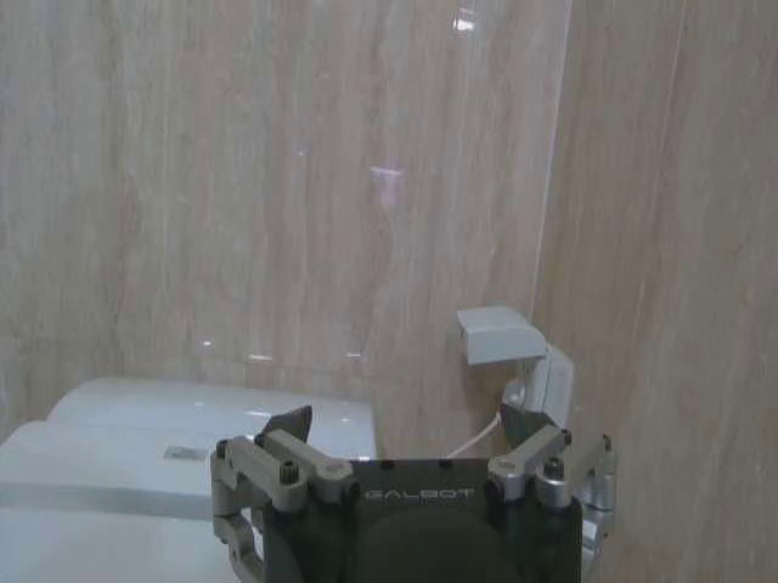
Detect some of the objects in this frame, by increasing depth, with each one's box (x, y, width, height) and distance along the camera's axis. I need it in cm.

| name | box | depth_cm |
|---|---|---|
| white toilet | [0, 379, 377, 203] | 38.7 |
| white wall-mounted holder | [457, 306, 117, 122] | 55.7 |

